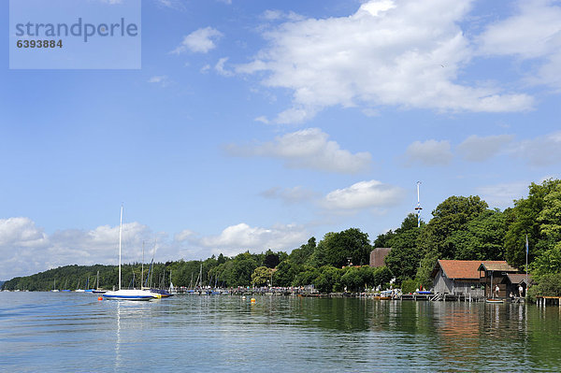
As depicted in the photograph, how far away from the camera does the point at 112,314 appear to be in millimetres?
69500

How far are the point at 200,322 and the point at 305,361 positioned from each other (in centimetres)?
2738

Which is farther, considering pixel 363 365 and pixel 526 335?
pixel 526 335

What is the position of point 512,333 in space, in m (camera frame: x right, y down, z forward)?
(16.81, 10.62, 39.84)

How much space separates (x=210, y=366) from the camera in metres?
26.4

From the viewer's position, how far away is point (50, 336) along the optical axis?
136ft

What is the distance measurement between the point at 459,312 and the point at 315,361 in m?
45.3

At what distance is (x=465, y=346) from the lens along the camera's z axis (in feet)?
107

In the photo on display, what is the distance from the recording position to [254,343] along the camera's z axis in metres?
35.2

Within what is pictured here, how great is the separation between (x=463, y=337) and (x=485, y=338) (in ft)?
5.45

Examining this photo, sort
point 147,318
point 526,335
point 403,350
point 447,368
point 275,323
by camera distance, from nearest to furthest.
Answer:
point 447,368
point 403,350
point 526,335
point 275,323
point 147,318

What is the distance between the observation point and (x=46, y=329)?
47.9m

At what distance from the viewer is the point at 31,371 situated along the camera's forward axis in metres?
25.4

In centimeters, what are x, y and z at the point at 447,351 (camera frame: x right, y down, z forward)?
(928, 915, 3062)

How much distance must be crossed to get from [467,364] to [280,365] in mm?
8866

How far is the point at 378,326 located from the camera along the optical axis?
46250 mm

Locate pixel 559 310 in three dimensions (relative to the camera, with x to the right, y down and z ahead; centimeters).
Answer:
(3468, 1545, 6844)

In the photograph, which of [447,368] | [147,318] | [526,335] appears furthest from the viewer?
[147,318]

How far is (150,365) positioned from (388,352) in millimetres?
12703

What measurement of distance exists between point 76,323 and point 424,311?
41.8m

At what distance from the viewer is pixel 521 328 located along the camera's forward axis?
4334cm

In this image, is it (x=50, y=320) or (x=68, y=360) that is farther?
(x=50, y=320)

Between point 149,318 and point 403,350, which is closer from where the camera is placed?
point 403,350
